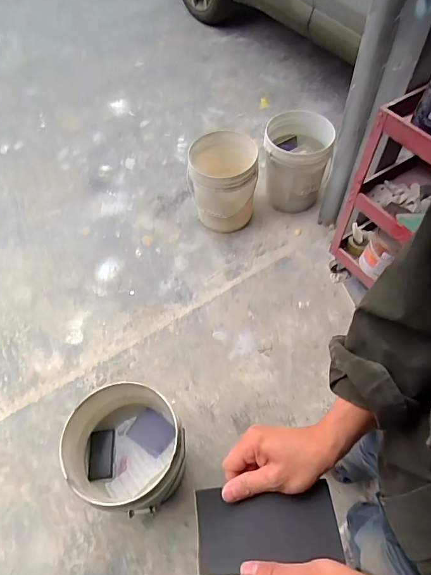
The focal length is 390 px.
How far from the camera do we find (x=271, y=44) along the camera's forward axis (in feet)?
7.426

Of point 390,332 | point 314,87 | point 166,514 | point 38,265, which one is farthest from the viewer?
point 314,87

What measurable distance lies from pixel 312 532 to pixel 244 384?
1030mm

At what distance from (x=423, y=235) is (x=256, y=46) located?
7.495 feet

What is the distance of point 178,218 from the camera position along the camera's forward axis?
1.804 metres

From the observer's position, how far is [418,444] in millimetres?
415

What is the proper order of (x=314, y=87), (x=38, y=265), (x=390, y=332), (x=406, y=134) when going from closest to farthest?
1. (x=390, y=332)
2. (x=406, y=134)
3. (x=38, y=265)
4. (x=314, y=87)

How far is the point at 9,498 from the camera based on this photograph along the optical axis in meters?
1.222

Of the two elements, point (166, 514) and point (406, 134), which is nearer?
point (406, 134)

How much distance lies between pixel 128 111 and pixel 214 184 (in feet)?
3.410

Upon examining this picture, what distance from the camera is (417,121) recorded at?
3.316ft

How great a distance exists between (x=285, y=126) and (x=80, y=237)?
101.5cm

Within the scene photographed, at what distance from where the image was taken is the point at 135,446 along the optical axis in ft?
3.635

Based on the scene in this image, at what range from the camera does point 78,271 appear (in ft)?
5.314

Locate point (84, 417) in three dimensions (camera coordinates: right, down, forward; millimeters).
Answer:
(-351, 348, 1050)

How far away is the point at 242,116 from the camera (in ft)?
6.928

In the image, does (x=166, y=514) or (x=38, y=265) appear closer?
(x=166, y=514)

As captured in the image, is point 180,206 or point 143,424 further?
point 180,206

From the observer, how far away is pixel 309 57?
216.0 centimetres

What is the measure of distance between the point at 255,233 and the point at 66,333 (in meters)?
0.891

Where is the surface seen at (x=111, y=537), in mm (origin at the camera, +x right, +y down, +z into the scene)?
(-309, 739, 1163)

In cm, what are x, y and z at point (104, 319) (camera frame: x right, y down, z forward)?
(-44.3, 12.8, 156.5)

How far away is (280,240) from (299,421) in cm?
77.9
